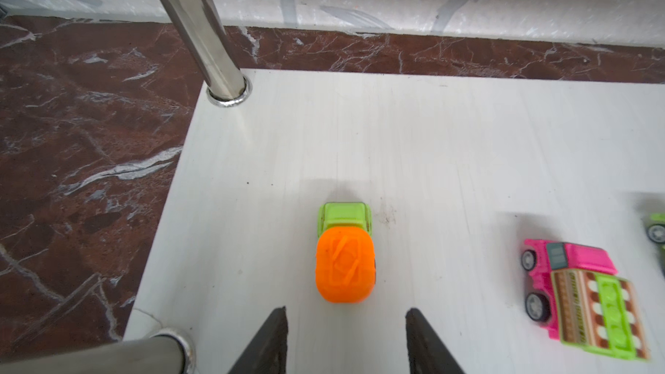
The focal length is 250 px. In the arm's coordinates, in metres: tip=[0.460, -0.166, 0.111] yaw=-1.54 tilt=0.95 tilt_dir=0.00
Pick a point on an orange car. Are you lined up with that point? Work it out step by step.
Orange car: pixel (345, 269)
Spot straight below the gripper: (345, 325)
Error right in the image ≈ -0.001 m
Error up in the image ≈ 0.019 m
Image right, in the arm's axes = (cos(yaw), sin(yaw)) = (cos(-1.54), sin(-1.54)) = (0.031, -1.000)
Image up, in the arm's axes = (-sin(yaw), cos(yaw)) = (1.000, 0.031)
Move = error right * image right + error up * image up = -0.001 * (0.031, -1.000) + 0.019 * (1.000, 0.031) = (0.019, 0.002) m
Goal = tip + move = (0.460, -0.166) + (0.019, 0.002) = (0.479, -0.164) m
Length of the move = sqrt(0.019^2 + 0.002^2) = 0.019 m
Lined up (within 0.02 m)? 0.019 < 0.02, so yes
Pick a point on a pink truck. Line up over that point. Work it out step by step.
Pink truck: pixel (571, 291)
Spot straight below the gripper: (345, 325)
Error right in the image ≈ 0.097 m
Error up in the image ≈ 0.012 m
Image right, in the arm's axes = (cos(yaw), sin(yaw)) = (cos(-1.54), sin(-1.54)) = (0.031, -1.000)
Image up, in the arm's axes = (-sin(yaw), cos(yaw)) = (1.000, 0.031)
Move = error right * image right + error up * image up = 0.097 * (0.031, -1.000) + 0.012 * (1.000, 0.031) = (0.015, -0.097) m
Goal = tip + move = (0.460, -0.166) + (0.015, -0.097) = (0.475, -0.263) m
Length of the move = sqrt(0.015^2 + (-0.097)^2) = 0.098 m
Lined up already (within 0.02 m)? 0.098 >= 0.02, so no
